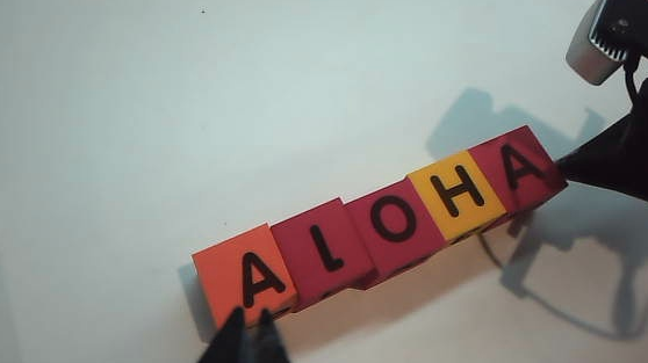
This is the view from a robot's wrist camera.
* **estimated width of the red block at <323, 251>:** 50 mm
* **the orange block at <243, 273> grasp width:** 50 mm
